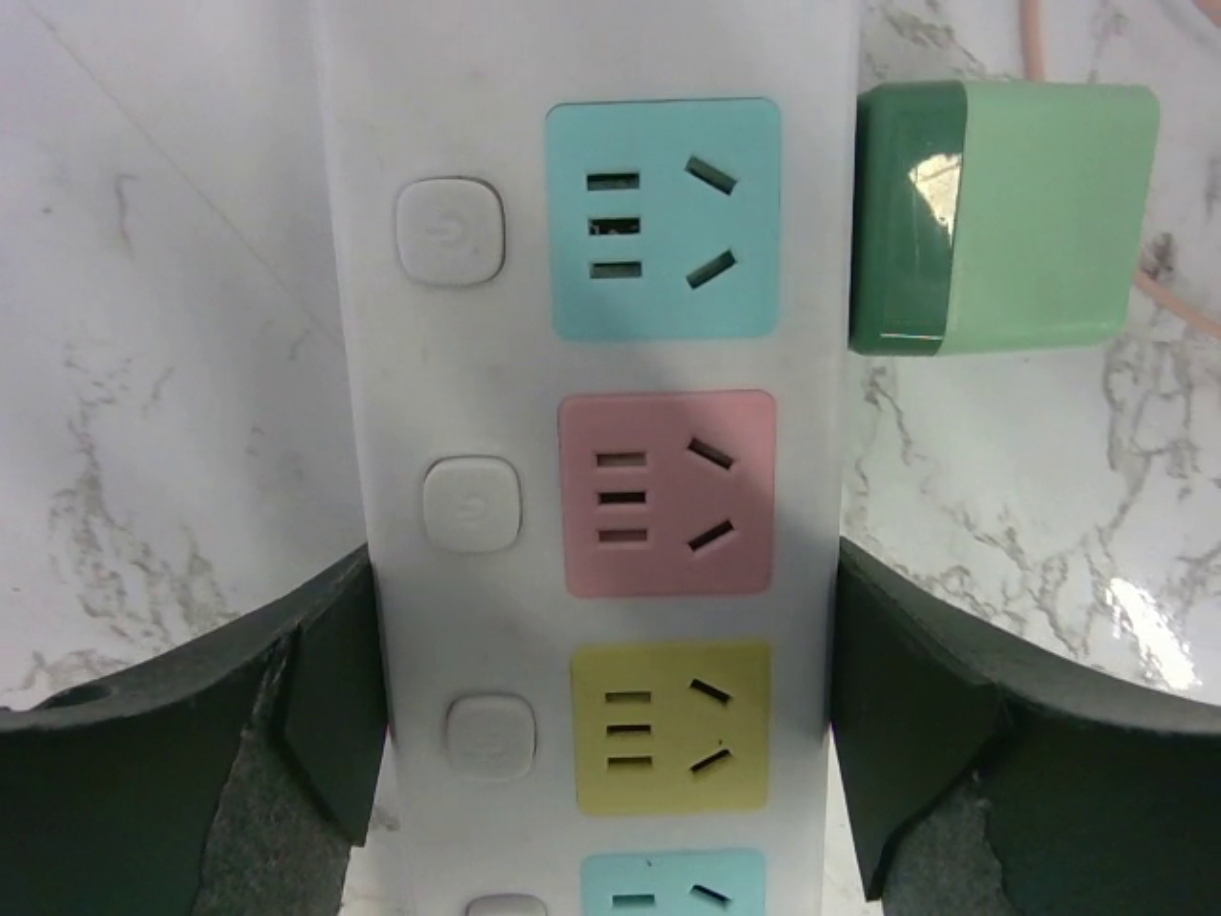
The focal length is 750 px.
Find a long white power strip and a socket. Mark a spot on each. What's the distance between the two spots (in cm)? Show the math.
Long white power strip: at (592, 199), depth ≈ 10.8 cm
Socket: at (668, 714), depth ≈ 12.6 cm
Difference across the image ≈ 8.1 cm
Depth difference = 12.6 - 10.8 = 1.8 cm
Total distance = sqrt(difference across the image^2 + depth difference^2) = sqrt(8.1^2 + 1.8^2) = 8.3 cm
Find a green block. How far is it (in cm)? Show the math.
Pixel: (1002, 191)
Edge pixels: (854, 215), (1140, 224)
Apparent size = sqrt((1140 - 854)^2 + (224 - 215)^2) = 286 px
True size ≈ 4.4 cm
Distance = focal length * true size / apparent size = 750 * 4.4 / 286 = 11.5 cm
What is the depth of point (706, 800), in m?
0.129
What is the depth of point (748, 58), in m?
0.104
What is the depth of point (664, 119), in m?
0.106
